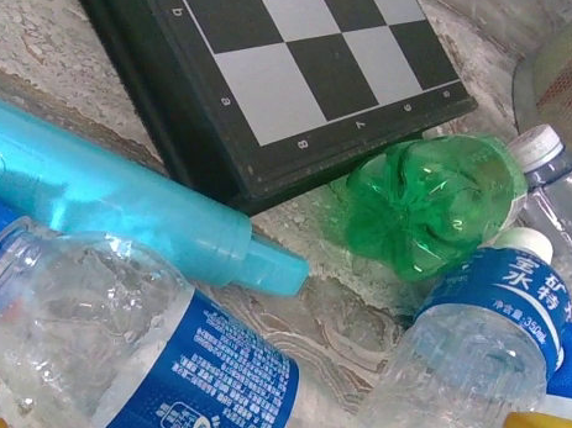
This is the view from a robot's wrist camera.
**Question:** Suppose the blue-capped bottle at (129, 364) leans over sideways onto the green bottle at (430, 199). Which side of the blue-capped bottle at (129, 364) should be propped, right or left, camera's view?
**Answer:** right

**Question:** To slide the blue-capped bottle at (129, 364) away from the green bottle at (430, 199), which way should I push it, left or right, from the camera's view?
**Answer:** left

